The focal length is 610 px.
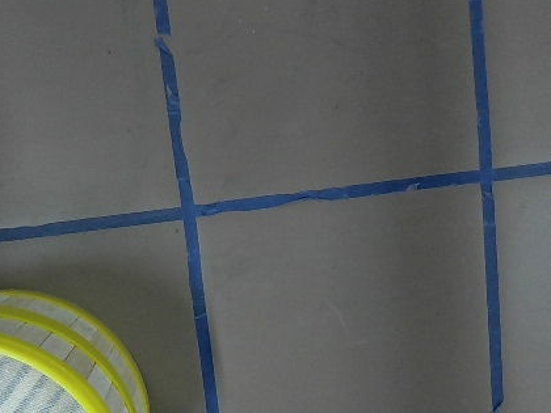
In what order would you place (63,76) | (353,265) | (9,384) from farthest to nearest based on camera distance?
(353,265), (63,76), (9,384)

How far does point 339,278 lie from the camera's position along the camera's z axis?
494mm

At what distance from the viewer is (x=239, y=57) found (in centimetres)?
47.1

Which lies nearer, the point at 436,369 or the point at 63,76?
the point at 63,76

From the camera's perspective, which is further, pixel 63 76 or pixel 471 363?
pixel 471 363

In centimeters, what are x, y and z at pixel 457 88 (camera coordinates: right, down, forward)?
(14.0, -9.1, 49.3)

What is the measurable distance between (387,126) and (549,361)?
0.239m

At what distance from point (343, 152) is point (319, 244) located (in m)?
0.074

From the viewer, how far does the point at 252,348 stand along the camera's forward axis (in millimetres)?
490

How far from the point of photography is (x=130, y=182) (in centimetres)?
46.8

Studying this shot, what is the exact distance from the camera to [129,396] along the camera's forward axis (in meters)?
0.421

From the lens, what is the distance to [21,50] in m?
0.451

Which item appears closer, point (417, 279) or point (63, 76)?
point (63, 76)

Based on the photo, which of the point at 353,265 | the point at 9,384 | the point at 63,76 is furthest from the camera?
the point at 353,265

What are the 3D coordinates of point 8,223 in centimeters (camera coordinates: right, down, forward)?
(-20.7, 1.3, 45.9)

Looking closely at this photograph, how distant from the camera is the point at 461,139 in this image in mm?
496

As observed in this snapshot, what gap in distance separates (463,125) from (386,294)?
14.6cm

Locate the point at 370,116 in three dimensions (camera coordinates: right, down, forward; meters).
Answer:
(0.073, -0.070, 0.486)

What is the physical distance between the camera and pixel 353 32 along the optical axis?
48.0 centimetres

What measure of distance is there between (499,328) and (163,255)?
0.281m

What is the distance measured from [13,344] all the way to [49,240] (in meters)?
0.127

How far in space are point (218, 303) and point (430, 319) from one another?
17.4cm

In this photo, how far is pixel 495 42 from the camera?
0.493 meters
